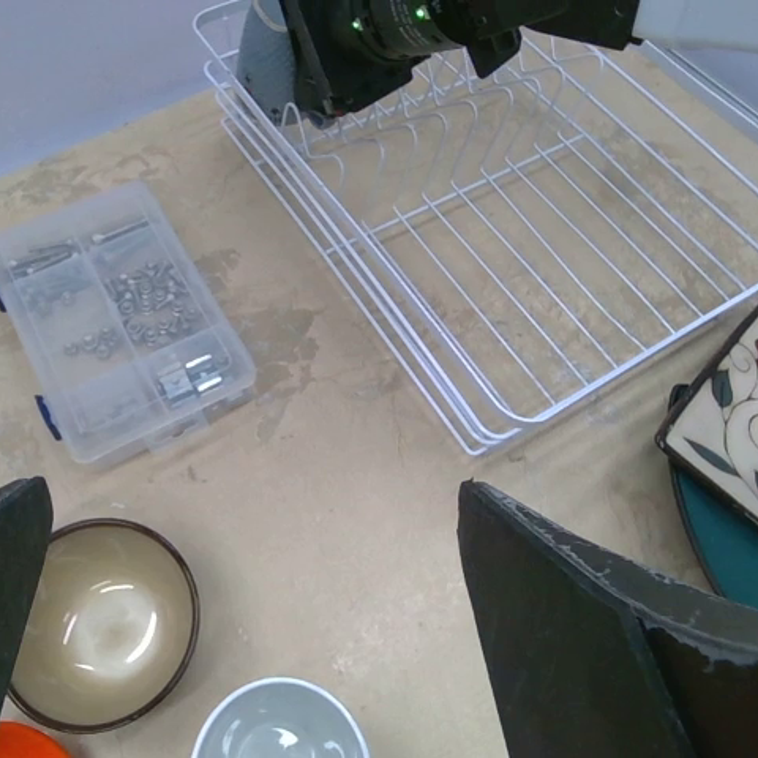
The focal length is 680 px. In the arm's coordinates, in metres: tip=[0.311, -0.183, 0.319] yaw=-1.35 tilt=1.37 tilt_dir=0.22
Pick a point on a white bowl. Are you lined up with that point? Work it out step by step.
White bowl: at (278, 719)
Going straight down, the gripper lands at: (270, 676)
Gap right in the picture ~ 0.006 m
Gap up in the picture ~ -0.028 m
Picture right, in the arm's axes = (cos(yaw), sin(yaw)) = (cos(-1.35), sin(-1.35)) = (0.219, -0.976)
Picture up, in the arm's axes = (-sin(yaw), cos(yaw)) = (0.976, 0.219)
Move = gap right * picture right + gap up * picture up = 0.006 * (0.219, -0.976) + (-0.028) * (0.976, 0.219) = (-0.026, -0.012) m
Target = tip + move = (0.311, -0.183) + (-0.026, -0.012) = (0.285, -0.195) m
Distance to move = sqrt((-0.026)**2 + (-0.012)**2) = 0.029 m
Lined up (within 0.02 m)? 0.029 >= 0.02, so no
